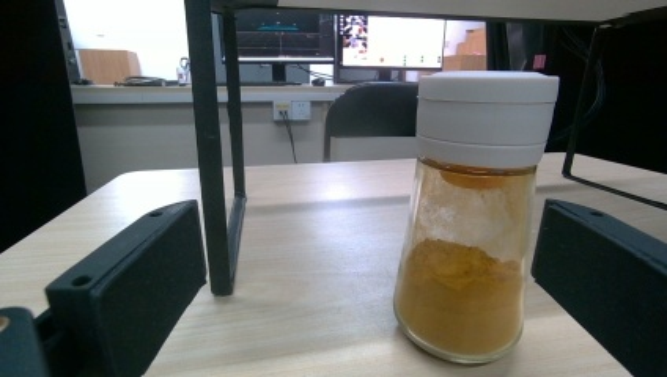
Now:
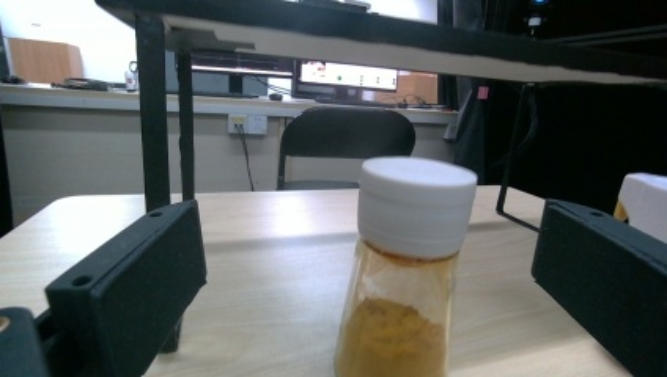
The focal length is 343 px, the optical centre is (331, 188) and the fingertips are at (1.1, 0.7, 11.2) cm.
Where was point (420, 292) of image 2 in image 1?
[488, 224]
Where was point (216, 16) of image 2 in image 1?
out of view
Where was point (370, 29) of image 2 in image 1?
out of view
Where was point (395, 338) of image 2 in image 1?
[462, 272]
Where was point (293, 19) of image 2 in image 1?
out of view
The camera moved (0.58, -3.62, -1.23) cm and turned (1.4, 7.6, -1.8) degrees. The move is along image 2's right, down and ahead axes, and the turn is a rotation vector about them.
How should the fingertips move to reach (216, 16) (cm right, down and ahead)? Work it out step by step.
Match in image 1: out of view, so can't triangulate
Depth by eye ≈ 18.2 cm
Right of the camera = (x - centre x) × depth / focal length = (216 - 331) × 18.2 / 343 = -6.1 cm
Down from the camera = (y - centre y) × depth / focal length = (16 - 188) × 18.2 / 343 = -9.1 cm
Offset = (right, down, depth) - fingertips = (-6.1, -9.1, 18.2) - (1.1, 0.7, 11.2) = (-7.2, -9.8, 7.0) cm
Would closing now pinch that exact spot? no
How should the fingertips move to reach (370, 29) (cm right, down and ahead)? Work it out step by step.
Match in image 1: out of view, so can't triangulate
Depth by eye ≈ 20.6 cm
Right of the camera ≈ 2.3 cm
Down from the camera ≈ -9.7 cm
Offset = (right, down, depth) - fingertips = (2.3, -9.7, 20.6) - (1.1, 0.7, 11.2) = (1.2, -10.4, 9.4) cm
Would closing now pinch that exact spot? no
